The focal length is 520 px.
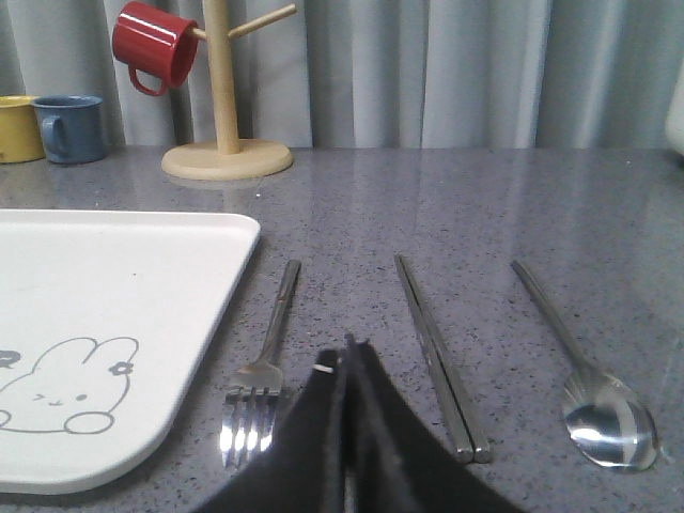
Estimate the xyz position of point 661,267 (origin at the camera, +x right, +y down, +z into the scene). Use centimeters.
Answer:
(22.3, 1.6, 36.8)

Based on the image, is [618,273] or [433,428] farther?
[618,273]

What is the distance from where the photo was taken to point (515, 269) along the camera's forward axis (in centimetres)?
36.4

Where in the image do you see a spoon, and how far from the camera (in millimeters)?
(588, 375), 258 millimeters

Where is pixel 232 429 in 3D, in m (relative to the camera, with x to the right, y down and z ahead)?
(-0.045, 0.078, 0.223)

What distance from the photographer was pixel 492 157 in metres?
0.65

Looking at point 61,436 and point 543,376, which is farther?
point 543,376

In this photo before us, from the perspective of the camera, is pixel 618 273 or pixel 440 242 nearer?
pixel 618 273

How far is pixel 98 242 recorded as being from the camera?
1.340 ft

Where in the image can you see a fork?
[263,375]

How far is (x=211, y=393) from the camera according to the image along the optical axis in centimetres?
24.9

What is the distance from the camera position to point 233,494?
0.07 meters

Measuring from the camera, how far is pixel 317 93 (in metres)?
0.68

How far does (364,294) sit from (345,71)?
41.4cm

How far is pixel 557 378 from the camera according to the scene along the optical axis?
0.848ft

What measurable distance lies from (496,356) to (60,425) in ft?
0.68

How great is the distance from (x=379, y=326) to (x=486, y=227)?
0.18 meters

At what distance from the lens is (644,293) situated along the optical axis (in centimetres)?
33.6

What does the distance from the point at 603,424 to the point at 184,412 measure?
0.18 m
